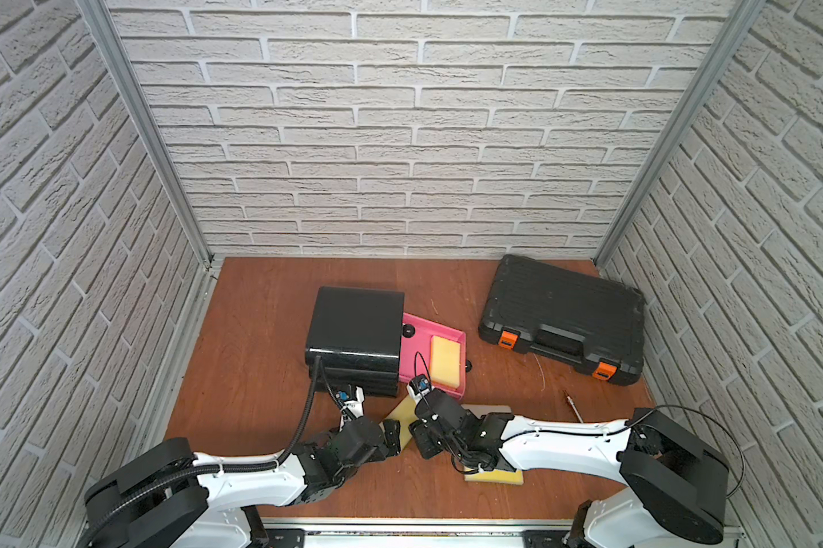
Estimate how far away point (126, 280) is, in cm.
88.6
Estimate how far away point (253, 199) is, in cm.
112.2
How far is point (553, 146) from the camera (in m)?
1.004
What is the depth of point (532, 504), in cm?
81.6
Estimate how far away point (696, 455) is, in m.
0.466
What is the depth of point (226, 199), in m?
1.121
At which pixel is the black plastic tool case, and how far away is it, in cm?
(591, 323), 100.0 cm
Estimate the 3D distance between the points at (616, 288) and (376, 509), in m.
0.803
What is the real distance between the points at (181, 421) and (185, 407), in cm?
3.1
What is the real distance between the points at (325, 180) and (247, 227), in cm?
28.8
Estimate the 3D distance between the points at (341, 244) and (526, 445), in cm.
83.0
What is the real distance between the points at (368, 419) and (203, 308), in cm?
67.3
